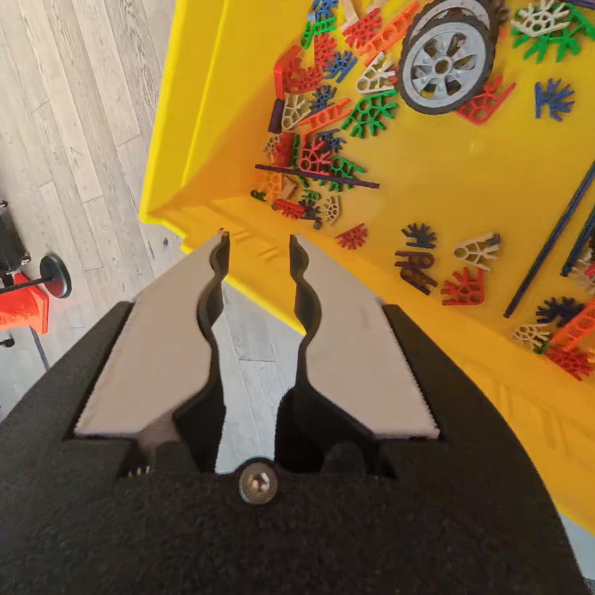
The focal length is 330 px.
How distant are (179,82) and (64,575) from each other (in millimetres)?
190

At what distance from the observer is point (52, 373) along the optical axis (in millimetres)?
71

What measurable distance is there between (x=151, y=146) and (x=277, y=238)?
95 millimetres

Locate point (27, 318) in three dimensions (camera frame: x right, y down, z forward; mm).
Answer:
(-1542, 114, 1761)

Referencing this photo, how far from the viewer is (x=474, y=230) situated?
21.0 cm

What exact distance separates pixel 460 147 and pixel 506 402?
13.8 centimetres

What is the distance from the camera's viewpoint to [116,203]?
1.279 m

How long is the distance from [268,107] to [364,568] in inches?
9.62

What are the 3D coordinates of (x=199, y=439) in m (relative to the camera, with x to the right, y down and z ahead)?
(-0.022, 0.031, 0.074)

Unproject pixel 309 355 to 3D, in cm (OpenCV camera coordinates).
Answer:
(0.2, 1.3, 8.1)

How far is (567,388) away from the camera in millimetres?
203

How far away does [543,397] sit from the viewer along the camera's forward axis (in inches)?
7.41

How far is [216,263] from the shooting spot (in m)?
0.115

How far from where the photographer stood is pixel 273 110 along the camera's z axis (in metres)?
0.225

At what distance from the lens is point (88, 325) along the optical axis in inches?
65.66

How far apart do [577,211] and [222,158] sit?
20.5 cm

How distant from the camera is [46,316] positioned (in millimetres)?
1794

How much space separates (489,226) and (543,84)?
0.074m
